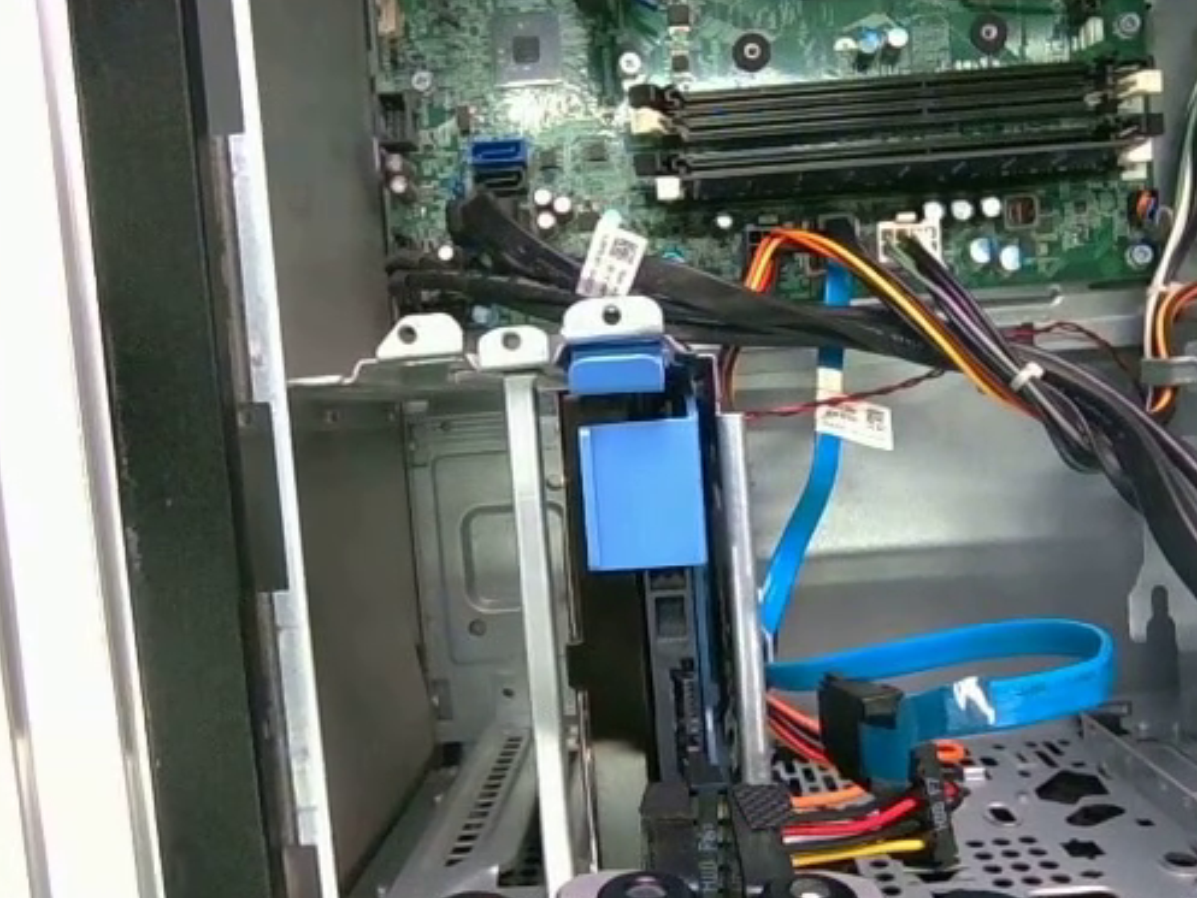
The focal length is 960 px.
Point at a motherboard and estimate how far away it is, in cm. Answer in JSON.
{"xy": [716, 58], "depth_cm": 30.3}
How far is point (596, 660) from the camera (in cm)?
17.7
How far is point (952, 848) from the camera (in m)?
0.180
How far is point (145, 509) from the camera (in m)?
0.155
